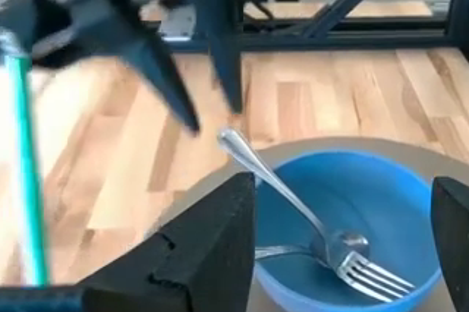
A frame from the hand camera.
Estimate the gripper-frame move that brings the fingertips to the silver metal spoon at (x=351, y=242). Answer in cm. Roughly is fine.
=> right: 3 / down: 18 / forward: 24
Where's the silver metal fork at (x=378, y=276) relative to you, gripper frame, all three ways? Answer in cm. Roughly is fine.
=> right: 5 / down: 19 / forward: 20
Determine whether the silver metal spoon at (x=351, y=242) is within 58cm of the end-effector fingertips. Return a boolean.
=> True
